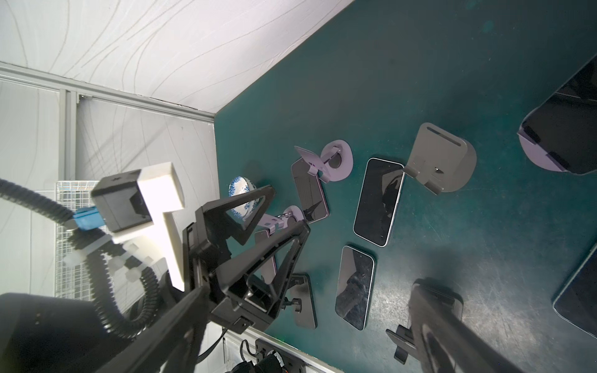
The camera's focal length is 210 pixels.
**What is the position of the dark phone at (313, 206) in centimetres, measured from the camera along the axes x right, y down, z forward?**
2.0, 5.6, 50.5

